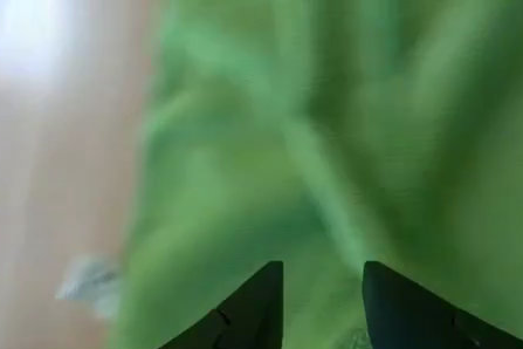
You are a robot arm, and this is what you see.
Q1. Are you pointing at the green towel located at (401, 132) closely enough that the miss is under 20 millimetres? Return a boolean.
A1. false

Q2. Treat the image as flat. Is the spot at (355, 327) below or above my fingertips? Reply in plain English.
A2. The spot at (355, 327) appears below the fingertips in the image.

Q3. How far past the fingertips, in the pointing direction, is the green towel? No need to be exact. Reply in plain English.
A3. To be level with the green towel, the gripper must still advance 56 millimetres.

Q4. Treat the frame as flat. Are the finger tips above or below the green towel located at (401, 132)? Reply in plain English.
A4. In the frame, the finger tips are below the green towel located at (401, 132).

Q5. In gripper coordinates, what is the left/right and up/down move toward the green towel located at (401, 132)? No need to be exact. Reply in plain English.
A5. In the gripper's frame, pointing the fingers straight at the green towel located at (401, 132) calls for a shift of 32 millimetres right and 34 millimetres up.

